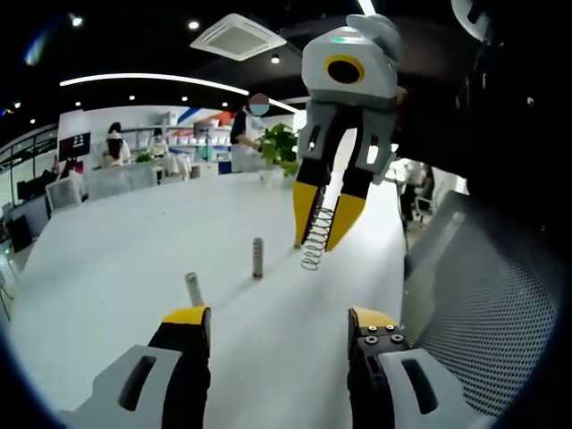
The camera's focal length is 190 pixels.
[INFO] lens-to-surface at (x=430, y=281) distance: 21.4 cm
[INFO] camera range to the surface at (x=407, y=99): 15.3 cm
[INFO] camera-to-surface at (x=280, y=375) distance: 12.1 cm
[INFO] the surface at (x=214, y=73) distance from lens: 289.1 cm
